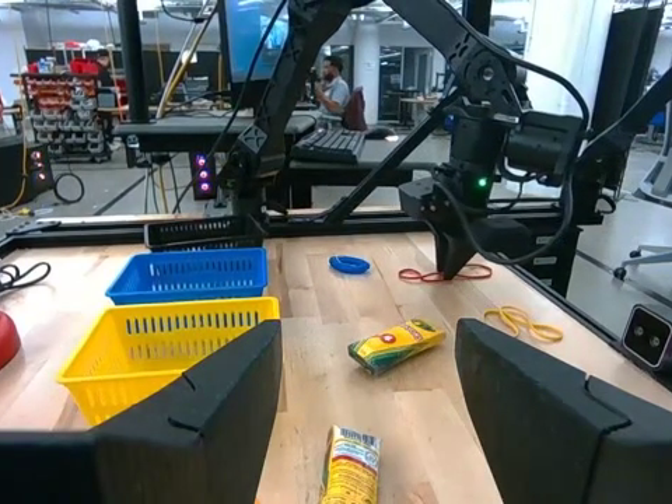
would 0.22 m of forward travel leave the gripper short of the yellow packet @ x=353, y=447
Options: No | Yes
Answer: No
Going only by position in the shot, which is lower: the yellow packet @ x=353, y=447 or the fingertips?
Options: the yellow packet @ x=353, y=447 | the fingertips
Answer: the yellow packet @ x=353, y=447
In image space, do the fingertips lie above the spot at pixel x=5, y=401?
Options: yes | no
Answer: yes
